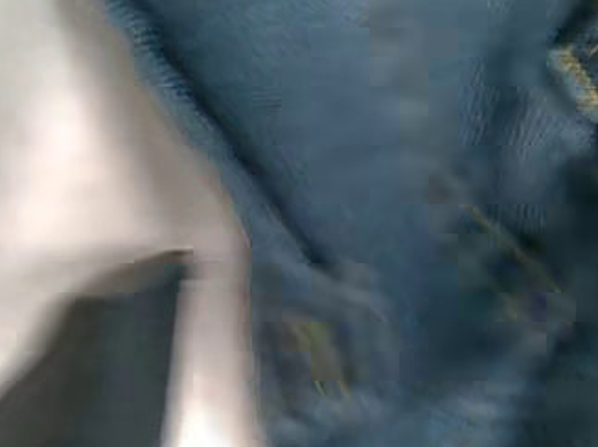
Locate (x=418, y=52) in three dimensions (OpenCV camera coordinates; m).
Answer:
(0.018, -0.025, 0.105)

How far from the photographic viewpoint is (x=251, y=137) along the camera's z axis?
0.334 ft

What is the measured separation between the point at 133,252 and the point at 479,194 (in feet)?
0.17

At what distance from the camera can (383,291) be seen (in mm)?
105

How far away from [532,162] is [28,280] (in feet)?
0.25

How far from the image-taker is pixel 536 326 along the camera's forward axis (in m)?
0.11

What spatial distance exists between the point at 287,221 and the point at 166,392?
2.9 centimetres

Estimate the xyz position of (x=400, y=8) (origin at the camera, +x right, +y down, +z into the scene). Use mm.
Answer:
(15, -31, 103)

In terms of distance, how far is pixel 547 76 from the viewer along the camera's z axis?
109 millimetres

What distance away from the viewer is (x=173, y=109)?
102 mm

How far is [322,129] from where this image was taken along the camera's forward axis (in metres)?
0.10

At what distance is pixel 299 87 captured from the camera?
0.330 ft

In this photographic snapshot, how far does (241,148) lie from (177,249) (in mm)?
17

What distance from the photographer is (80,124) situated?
97 mm

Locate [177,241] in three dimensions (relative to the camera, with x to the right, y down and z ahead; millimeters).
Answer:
(-17, 3, 103)

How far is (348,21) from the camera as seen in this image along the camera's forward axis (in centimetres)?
10.0
